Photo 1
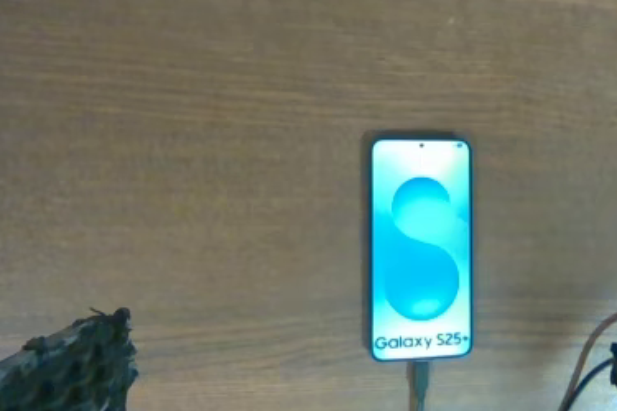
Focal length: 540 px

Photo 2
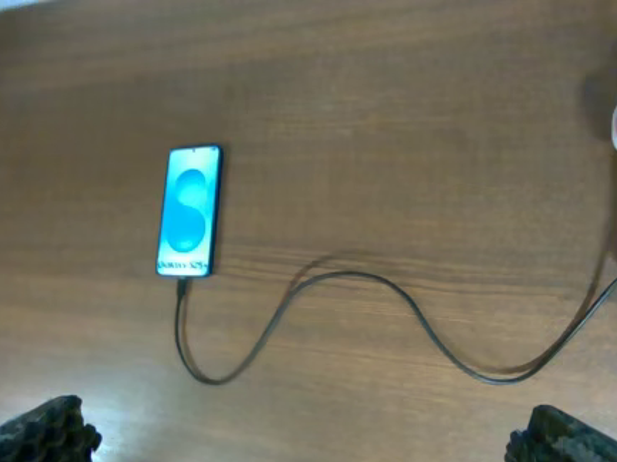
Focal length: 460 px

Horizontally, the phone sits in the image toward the left.
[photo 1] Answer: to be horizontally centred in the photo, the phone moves left.
